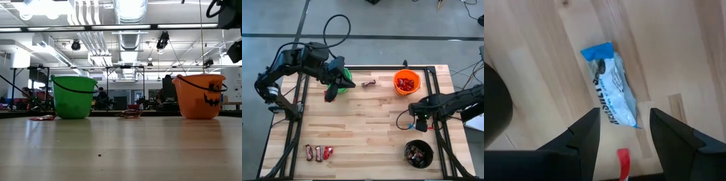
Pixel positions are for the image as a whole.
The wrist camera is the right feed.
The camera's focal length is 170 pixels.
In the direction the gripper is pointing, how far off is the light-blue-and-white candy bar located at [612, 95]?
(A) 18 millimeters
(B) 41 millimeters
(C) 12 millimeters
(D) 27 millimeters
B
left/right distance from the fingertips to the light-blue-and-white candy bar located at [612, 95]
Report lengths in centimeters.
1.2 centimeters to the left
